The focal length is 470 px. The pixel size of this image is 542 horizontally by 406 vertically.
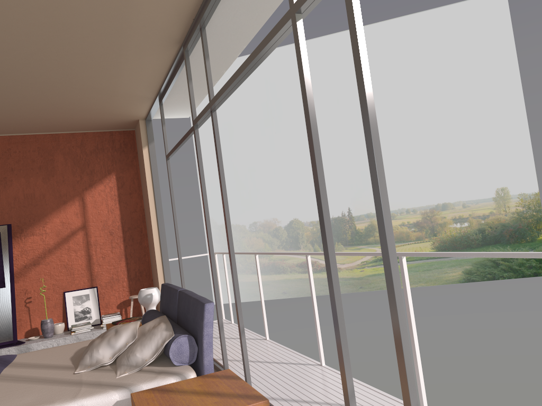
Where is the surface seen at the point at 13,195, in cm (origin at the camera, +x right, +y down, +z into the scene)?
(-364, -10, 664)

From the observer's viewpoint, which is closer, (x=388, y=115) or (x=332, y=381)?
(x=332, y=381)

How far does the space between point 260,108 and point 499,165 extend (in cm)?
1162

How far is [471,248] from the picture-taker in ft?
69.4

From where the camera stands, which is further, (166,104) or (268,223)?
(268,223)

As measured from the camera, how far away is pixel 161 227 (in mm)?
6777

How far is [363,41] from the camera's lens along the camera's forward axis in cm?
192

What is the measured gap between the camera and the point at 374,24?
73.8 ft

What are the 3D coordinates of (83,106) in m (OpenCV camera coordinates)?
(-2.35, -1.21, 5.87)

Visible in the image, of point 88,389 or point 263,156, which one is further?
point 263,156

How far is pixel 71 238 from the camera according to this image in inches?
271

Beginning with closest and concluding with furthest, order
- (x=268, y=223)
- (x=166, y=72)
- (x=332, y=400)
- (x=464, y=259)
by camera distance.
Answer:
(x=332, y=400), (x=166, y=72), (x=464, y=259), (x=268, y=223)

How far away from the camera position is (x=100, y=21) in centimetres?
375

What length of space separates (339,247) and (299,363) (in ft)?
61.9

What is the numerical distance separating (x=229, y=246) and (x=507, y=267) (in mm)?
20170

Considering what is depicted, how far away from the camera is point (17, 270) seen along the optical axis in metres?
6.58

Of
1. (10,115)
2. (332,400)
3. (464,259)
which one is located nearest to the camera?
(332,400)

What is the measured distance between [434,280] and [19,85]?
20.1 metres

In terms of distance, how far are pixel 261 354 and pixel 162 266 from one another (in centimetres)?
255

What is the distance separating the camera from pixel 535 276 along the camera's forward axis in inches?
802

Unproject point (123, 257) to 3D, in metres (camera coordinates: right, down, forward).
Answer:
(-2.24, 0.82, 7.12)

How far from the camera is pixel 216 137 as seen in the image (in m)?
3.88

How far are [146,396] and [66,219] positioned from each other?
5.07m
